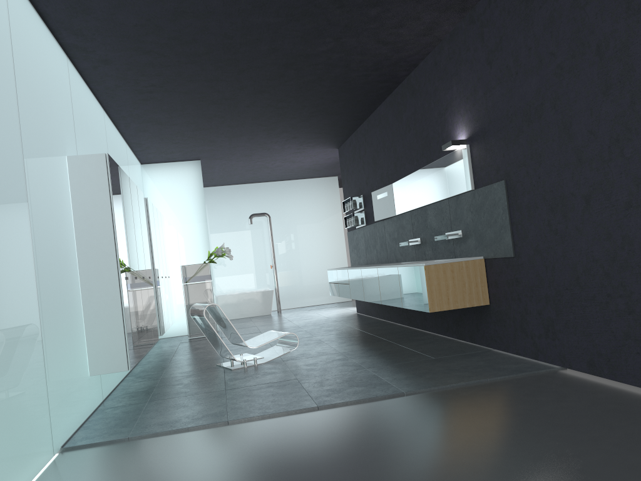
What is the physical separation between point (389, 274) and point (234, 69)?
3355mm

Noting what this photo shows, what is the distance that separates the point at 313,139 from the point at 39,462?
8718 mm

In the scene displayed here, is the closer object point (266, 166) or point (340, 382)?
point (340, 382)

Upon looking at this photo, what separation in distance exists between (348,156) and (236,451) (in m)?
8.82

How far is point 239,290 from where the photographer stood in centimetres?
1509

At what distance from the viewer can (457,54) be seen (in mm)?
6501

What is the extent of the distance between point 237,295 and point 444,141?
354 inches

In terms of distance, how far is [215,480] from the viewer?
11.0ft

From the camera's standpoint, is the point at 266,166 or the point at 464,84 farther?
the point at 266,166

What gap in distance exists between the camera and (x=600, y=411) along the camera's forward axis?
12.6 ft

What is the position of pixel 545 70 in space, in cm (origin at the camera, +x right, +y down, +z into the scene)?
(199, -161, 491)

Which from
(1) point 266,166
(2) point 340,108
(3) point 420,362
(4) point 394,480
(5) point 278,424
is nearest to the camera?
(4) point 394,480

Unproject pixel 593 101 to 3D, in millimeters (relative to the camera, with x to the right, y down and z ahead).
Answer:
(2143, -1185, 4364)

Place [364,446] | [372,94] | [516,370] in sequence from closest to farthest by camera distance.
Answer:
1. [364,446]
2. [516,370]
3. [372,94]

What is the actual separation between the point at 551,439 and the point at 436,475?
849 mm

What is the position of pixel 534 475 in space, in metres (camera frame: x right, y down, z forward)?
(1.12, 1.17, 2.91)

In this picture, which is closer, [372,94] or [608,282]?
[608,282]

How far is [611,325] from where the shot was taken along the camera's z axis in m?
4.43

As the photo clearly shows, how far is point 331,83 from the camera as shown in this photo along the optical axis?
8.04m

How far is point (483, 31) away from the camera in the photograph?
19.3 ft

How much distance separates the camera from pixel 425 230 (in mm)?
8032

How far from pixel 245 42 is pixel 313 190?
10297 mm

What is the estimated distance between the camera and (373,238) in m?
10.7
